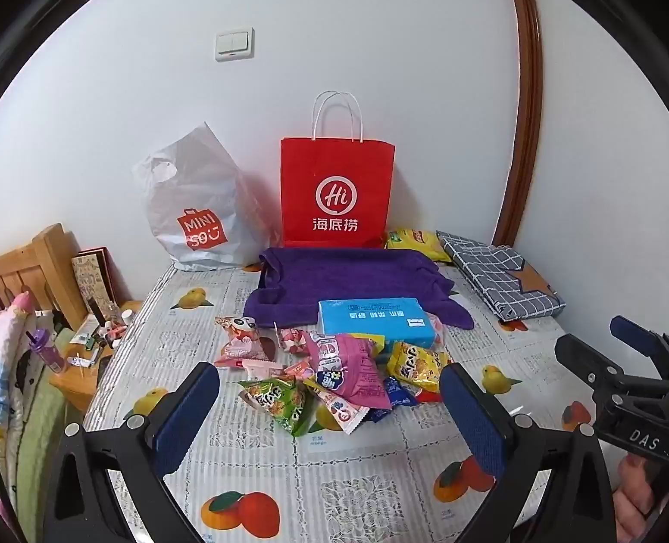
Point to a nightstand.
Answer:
(82, 377)

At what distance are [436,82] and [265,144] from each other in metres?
0.460

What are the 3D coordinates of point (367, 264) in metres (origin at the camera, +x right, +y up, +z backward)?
(0.074, 0.016, -0.593)

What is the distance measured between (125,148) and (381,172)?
25.71 inches

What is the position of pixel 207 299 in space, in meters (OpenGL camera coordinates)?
(-0.239, -0.050, -0.461)

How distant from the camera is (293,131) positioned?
0.557 metres

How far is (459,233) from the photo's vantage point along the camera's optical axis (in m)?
0.757

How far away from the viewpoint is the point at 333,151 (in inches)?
19.07

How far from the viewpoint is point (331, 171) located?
507 millimetres

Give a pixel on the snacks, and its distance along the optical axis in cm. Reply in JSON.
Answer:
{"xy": [334, 373], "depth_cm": 27.6}

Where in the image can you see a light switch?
(234, 44)

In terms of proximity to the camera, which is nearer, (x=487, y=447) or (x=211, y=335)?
(x=487, y=447)

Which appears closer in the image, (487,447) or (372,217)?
(487,447)

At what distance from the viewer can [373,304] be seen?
1.250 feet

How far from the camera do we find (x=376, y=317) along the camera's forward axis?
35.6 cm

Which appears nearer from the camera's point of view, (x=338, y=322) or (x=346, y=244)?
(x=338, y=322)

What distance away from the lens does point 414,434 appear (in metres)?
0.256

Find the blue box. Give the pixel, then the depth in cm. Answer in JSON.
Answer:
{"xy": [375, 319], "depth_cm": 35.3}

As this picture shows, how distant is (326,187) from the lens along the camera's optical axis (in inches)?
20.62

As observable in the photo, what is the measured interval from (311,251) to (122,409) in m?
0.475

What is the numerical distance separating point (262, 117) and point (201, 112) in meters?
0.153
